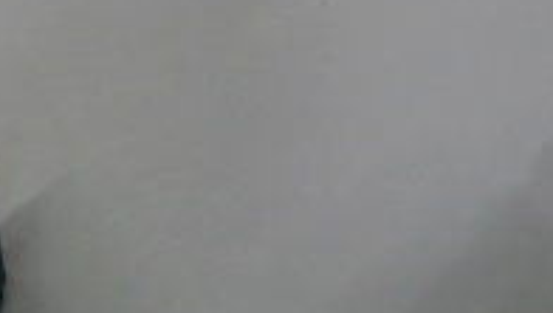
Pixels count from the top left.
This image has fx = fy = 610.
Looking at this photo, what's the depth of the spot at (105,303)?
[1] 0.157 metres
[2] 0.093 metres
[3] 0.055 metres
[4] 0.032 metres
[2] 0.093 metres

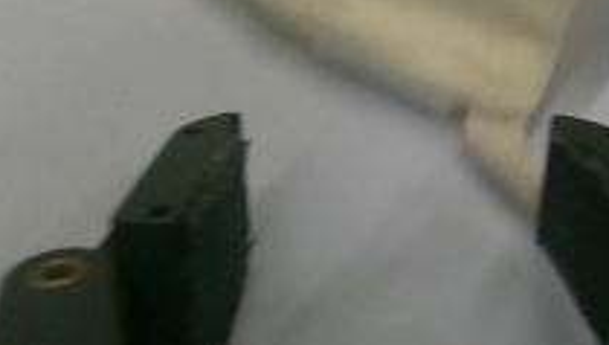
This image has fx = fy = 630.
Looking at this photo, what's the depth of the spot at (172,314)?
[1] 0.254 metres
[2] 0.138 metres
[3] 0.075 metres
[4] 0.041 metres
[3] 0.075 metres

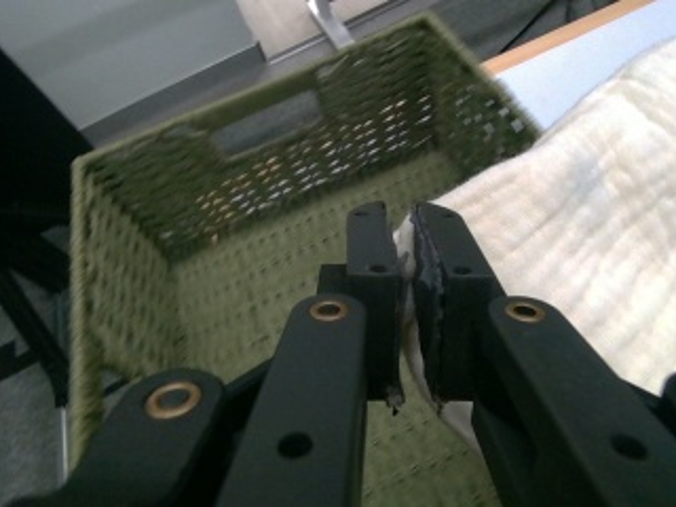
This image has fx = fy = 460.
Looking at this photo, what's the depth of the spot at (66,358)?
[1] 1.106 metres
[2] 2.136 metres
[1] 1.106 metres

